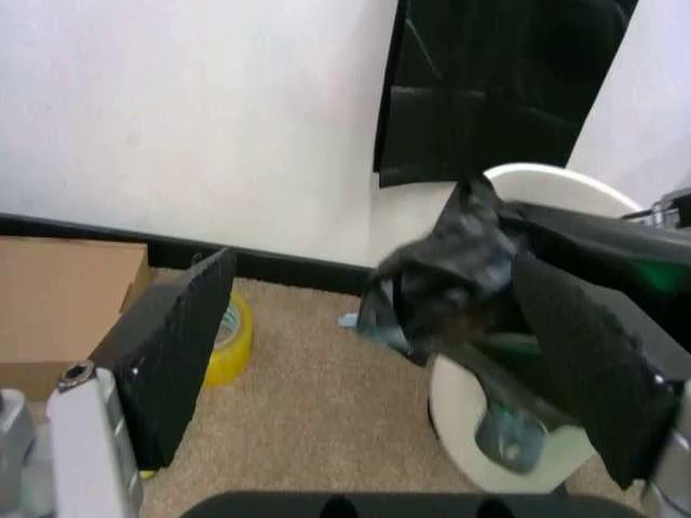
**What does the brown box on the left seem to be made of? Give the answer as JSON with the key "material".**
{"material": "cardboard"}

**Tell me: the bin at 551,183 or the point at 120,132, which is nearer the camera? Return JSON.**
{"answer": "bin at 551,183"}

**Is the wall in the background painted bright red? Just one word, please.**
No

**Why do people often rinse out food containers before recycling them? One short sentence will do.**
Rinsing removes food residue that could contaminate other recyclables or attract pests.

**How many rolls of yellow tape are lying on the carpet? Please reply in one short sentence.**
There is one roll of yellow tape on the carpet.

